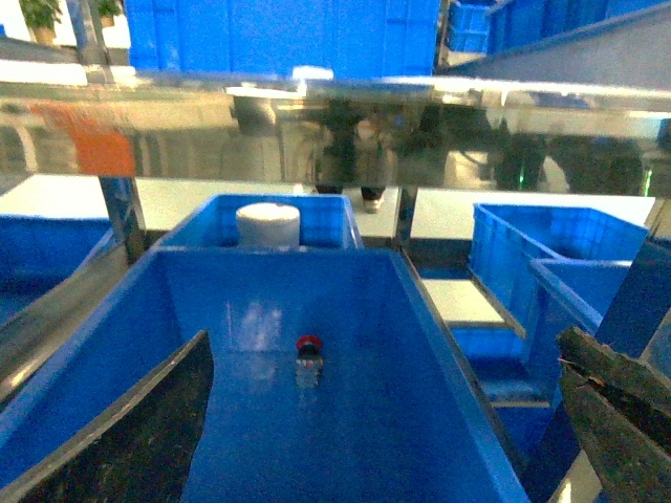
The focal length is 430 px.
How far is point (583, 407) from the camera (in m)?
0.091
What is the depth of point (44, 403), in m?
0.326
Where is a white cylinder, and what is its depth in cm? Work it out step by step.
Pixel: (266, 224)
Edges: (237, 224), (299, 224)
Apparent size = 299 - 237 = 62 px
True size ≈ 13.3 cm
Distance from the camera = focal length * true size / apparent size = 430 * 13.3 / 62 = 92.2 cm
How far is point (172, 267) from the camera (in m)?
0.599
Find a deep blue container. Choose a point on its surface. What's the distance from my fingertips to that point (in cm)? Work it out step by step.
Where the fingertips would meet: pixel (381, 355), depth ≈ 10.0 cm
Deep blue container: pixel (367, 39), depth ≈ 53.5 cm
Forward = object depth - fingertip depth = 53.5 - 10.0 = 43.5 cm
Right of the fingertips ≈ 2.0 cm
Down from the fingertips ≈ -30.2 cm
Straight-line distance = sqrt(forward^2 + right^2 + down^2) = sqrt(43.5^2 + 2.0^2 + (-30.2)^2) = 53.0 cm
